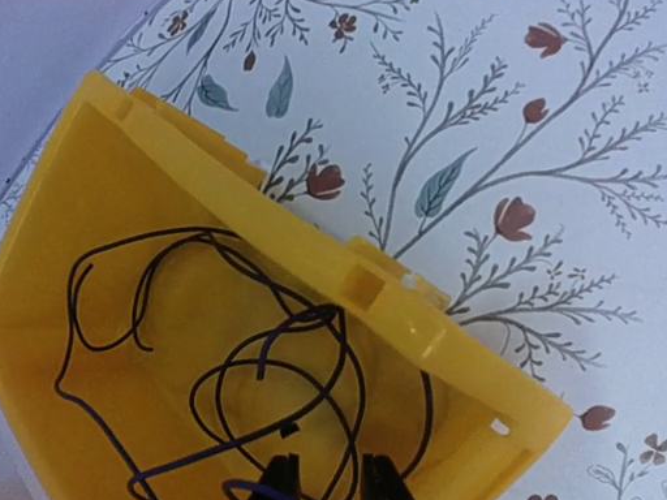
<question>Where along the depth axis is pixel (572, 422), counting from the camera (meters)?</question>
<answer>It's about 0.126 meters away.</answer>
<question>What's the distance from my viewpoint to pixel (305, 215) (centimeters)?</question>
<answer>17.5 centimeters from the camera.</answer>
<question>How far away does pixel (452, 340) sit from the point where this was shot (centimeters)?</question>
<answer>7.6 centimeters from the camera.</answer>
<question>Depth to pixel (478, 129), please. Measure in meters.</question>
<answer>About 0.153 meters.</answer>
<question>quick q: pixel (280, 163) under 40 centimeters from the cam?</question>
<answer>yes</answer>
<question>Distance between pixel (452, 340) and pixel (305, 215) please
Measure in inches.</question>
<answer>They're about 4.3 inches apart.</answer>
